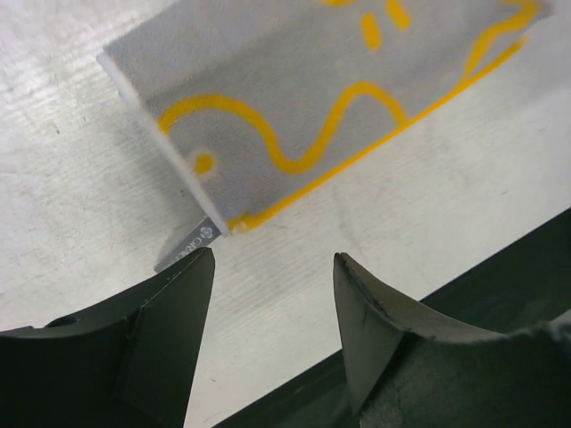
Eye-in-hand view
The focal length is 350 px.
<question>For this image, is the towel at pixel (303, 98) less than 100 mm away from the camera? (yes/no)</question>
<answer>no</answer>
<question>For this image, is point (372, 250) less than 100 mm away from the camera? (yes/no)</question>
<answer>no</answer>
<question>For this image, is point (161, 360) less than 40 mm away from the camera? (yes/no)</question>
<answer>no</answer>
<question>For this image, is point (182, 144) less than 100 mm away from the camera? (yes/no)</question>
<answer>no</answer>
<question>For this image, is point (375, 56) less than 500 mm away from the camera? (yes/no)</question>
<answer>yes</answer>
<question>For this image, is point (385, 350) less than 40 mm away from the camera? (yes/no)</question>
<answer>no</answer>
